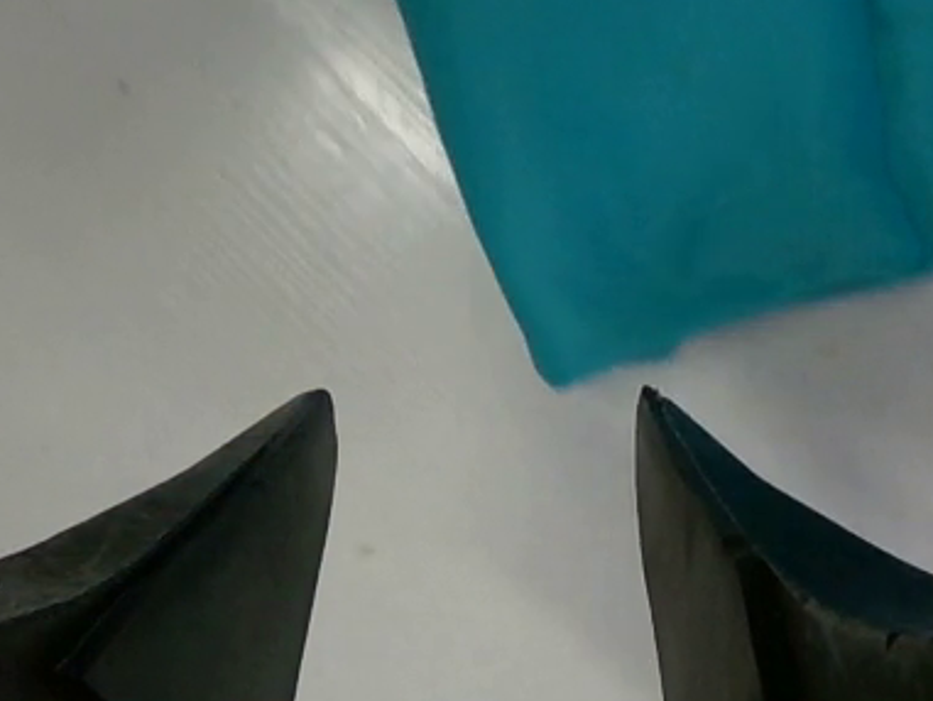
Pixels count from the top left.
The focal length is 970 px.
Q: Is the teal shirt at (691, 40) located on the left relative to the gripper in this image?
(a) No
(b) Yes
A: a
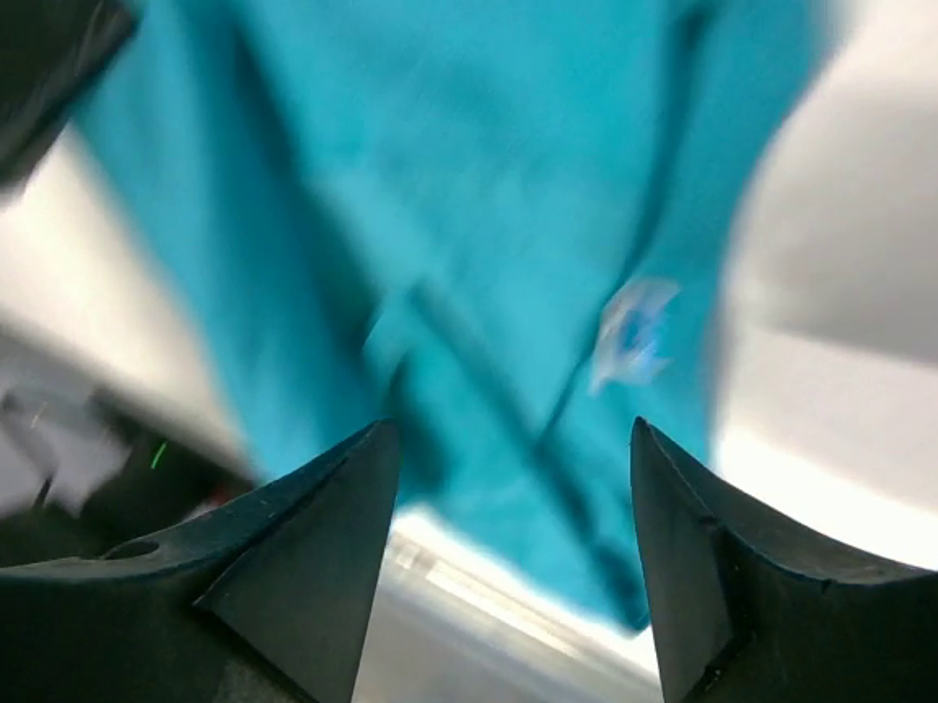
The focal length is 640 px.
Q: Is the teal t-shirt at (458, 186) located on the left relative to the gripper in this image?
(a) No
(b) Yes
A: b
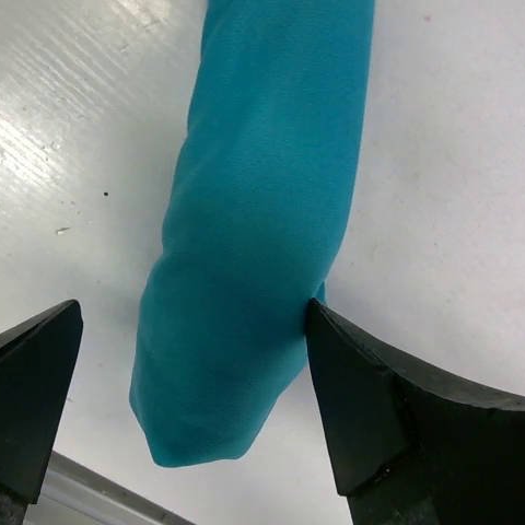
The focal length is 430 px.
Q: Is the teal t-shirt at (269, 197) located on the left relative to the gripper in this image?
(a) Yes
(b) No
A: b
